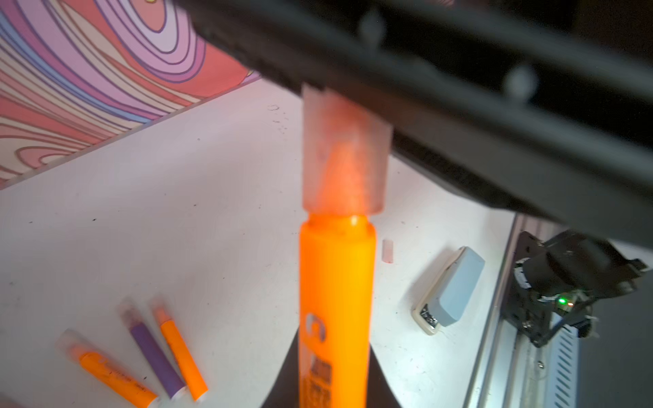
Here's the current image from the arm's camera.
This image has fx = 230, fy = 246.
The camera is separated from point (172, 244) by 35.3 centimetres.
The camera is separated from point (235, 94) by 58.1 centimetres.
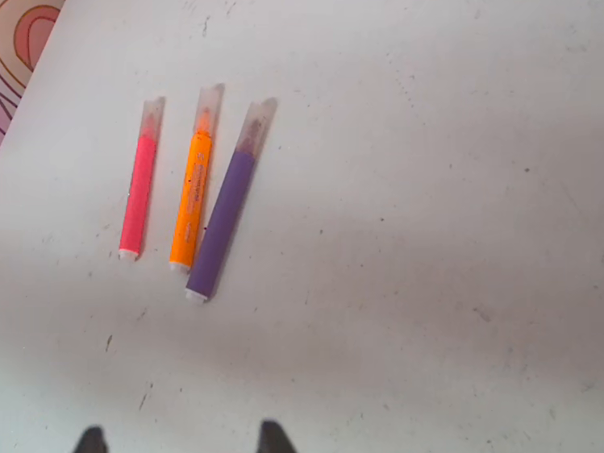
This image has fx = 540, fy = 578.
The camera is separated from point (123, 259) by 41.1 centimetres.
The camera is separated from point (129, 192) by 41.7 centimetres.
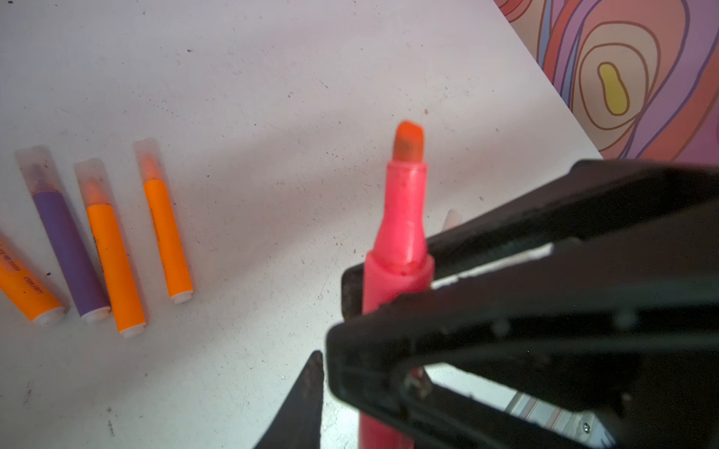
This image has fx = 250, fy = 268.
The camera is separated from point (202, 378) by 20.2 centimetres.
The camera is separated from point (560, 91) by 52.0 centimetres.
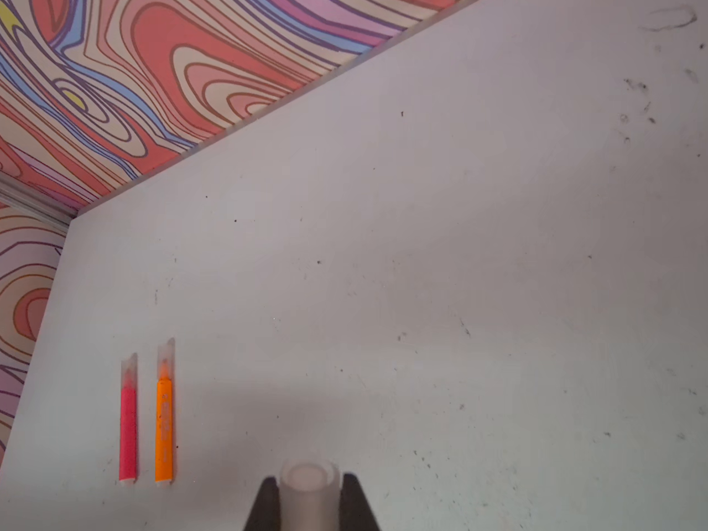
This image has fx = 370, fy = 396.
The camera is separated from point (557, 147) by 30.1 centimetres.
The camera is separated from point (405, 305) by 30.4 centimetres.
